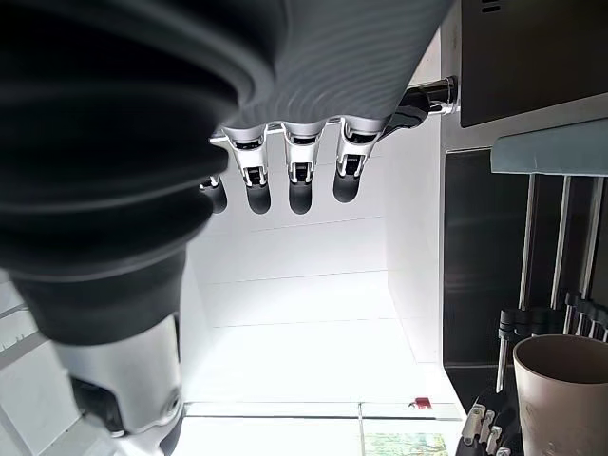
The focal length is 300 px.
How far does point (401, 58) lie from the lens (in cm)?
7.6

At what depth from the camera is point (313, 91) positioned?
0.085 meters

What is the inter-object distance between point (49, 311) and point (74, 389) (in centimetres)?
2.3

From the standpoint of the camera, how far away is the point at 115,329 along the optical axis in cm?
5.6

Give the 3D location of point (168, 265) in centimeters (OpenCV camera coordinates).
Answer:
(-2.4, 0.5, 6.1)

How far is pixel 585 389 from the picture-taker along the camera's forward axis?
0.235 m

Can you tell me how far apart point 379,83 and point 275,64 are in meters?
0.032

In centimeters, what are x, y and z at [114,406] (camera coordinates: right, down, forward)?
(-3.6, 3.4, 6.2)

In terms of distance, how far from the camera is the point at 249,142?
0.496 ft

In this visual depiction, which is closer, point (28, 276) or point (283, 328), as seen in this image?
point (28, 276)

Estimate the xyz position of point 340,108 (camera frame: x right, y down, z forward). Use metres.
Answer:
(0.016, -0.042, 0.094)

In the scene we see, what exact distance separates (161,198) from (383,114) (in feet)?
0.255

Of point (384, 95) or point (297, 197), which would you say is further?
point (297, 197)

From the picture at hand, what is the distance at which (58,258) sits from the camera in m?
0.048

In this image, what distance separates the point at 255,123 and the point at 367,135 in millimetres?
54

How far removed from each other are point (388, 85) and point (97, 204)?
0.080m

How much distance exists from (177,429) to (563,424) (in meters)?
0.326

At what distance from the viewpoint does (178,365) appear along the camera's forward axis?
0.074m

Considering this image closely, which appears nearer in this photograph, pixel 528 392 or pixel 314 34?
pixel 314 34

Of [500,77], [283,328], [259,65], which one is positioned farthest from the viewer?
[283,328]

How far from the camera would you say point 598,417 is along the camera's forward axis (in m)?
0.232

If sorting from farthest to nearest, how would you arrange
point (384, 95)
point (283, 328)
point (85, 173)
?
point (283, 328)
point (384, 95)
point (85, 173)

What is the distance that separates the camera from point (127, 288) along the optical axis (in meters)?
0.054
